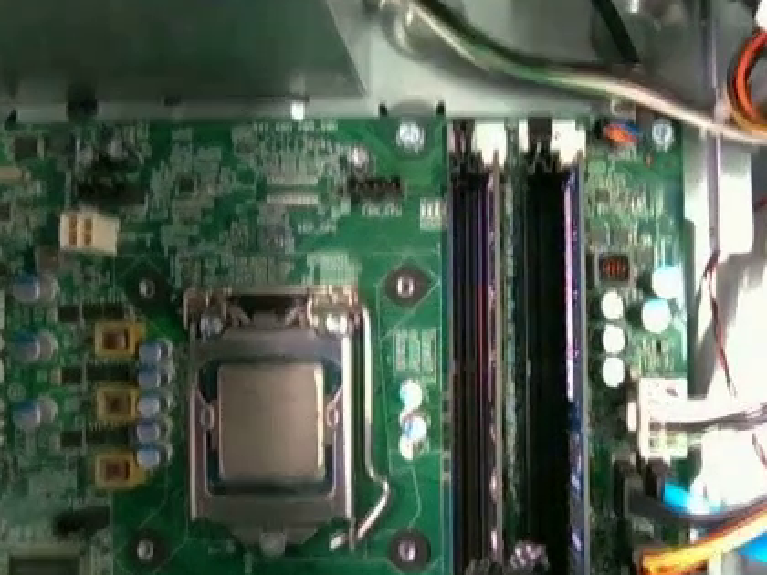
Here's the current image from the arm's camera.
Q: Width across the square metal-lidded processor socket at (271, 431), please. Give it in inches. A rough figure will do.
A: About 1 in.
